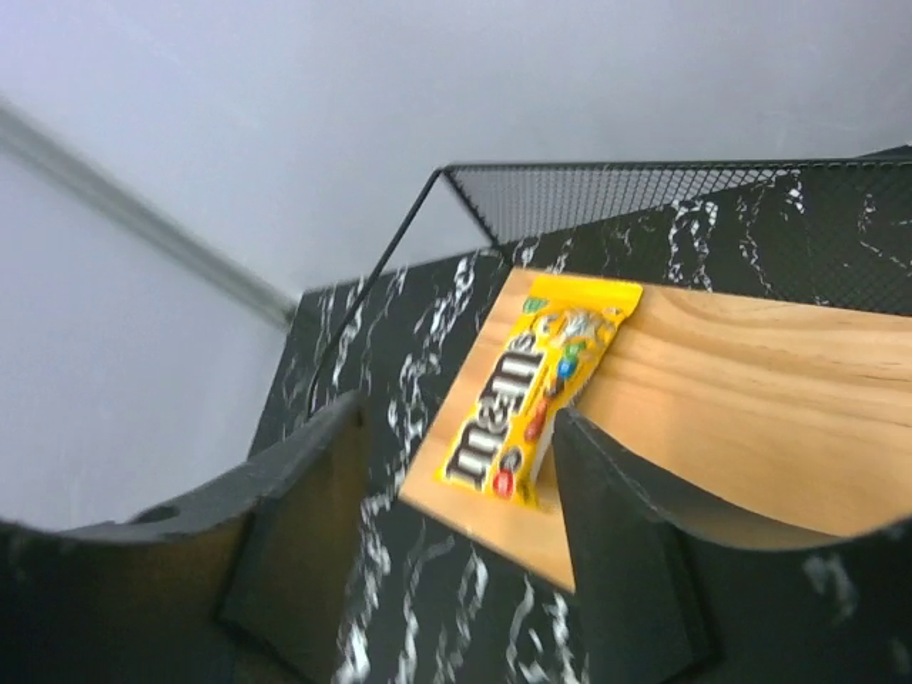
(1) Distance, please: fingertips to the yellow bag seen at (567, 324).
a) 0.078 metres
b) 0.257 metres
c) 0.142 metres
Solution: c
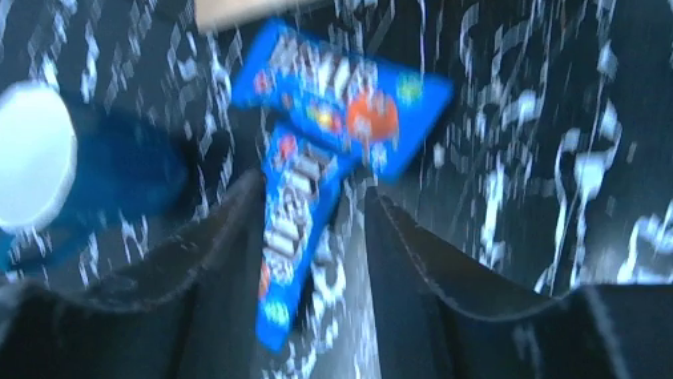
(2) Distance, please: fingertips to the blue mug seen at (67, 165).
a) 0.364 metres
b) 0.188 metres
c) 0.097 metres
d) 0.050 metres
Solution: b
